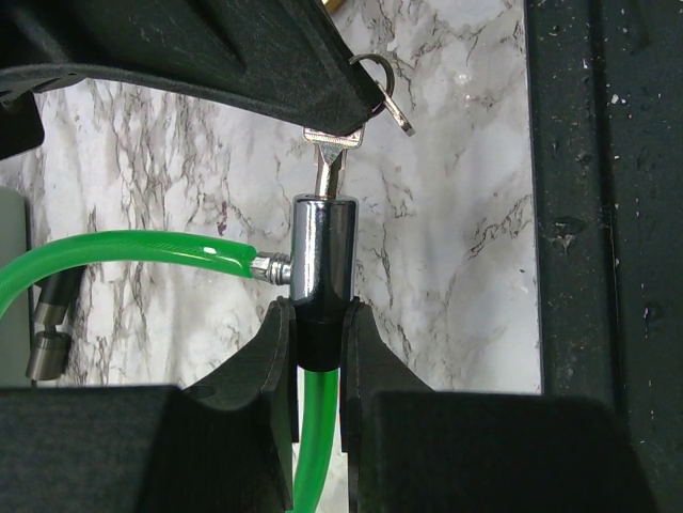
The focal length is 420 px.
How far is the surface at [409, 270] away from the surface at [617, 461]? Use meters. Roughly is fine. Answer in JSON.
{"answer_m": 0.20}
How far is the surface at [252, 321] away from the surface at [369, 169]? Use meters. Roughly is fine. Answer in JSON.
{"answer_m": 0.13}
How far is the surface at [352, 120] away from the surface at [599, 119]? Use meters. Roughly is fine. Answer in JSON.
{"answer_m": 0.14}
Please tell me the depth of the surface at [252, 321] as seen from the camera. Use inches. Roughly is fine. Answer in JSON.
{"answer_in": 11}
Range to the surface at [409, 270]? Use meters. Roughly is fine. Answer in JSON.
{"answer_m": 0.23}
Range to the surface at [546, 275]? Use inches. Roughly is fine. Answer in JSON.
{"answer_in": 8}
